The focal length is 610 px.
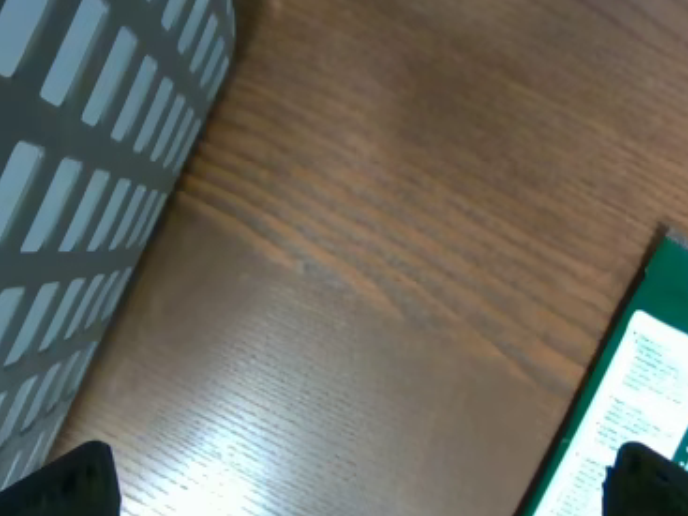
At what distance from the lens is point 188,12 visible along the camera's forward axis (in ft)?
0.645

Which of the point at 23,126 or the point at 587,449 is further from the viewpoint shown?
the point at 587,449

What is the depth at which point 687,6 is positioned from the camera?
325 mm

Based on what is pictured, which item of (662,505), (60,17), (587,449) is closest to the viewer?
(662,505)

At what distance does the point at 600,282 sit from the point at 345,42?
0.188 m

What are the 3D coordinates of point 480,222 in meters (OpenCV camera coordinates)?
(0.073, -0.019, 0.324)

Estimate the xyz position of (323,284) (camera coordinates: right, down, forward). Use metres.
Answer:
(-0.011, 0.014, 0.324)

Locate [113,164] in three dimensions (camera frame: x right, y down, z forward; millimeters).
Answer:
(-71, -29, 191)

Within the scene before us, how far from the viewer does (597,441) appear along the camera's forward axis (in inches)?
12.16

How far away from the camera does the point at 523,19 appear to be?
326 millimetres

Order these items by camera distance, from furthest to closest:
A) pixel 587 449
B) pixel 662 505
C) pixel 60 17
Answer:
pixel 587 449 → pixel 60 17 → pixel 662 505

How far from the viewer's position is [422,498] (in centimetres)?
32.1

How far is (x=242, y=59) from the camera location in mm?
327

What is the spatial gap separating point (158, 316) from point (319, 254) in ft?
0.300

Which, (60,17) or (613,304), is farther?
(613,304)

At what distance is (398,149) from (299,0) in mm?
96

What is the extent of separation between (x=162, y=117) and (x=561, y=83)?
21.6 cm

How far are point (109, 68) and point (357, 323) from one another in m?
0.197

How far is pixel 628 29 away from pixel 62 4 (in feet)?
0.986

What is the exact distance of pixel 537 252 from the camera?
0.323 m

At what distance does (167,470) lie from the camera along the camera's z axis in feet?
1.062

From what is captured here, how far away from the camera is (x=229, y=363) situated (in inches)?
12.76
